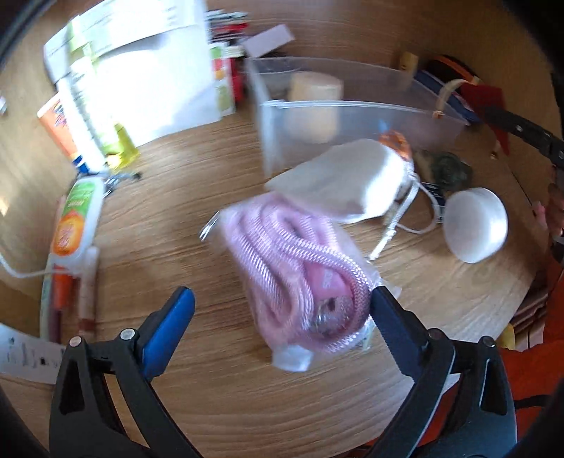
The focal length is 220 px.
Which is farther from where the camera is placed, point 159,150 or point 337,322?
point 159,150

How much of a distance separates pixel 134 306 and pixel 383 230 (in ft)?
0.675

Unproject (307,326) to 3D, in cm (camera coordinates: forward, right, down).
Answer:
(9.5, 1.2, 4.6)

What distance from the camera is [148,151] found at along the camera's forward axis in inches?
8.81

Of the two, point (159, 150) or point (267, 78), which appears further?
point (267, 78)

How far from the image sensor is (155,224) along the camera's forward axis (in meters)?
0.166

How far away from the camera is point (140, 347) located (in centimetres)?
5.6

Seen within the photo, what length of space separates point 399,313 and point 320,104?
0.552 ft

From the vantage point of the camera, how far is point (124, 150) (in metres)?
0.222

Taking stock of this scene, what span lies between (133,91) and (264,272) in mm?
283

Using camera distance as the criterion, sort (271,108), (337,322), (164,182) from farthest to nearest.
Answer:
(164,182), (271,108), (337,322)

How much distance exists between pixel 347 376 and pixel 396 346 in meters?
0.058

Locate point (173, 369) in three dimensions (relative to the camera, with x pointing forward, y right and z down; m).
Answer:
(0.107, -0.072, 0.093)

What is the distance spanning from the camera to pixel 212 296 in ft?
0.444

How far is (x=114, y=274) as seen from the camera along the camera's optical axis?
13.9 centimetres

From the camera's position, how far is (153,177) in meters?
0.197

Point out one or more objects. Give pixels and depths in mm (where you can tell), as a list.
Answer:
- wooden desk (197, 169): 200 mm
- bagged pink cable (293, 267)

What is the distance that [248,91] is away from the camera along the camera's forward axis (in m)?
0.280
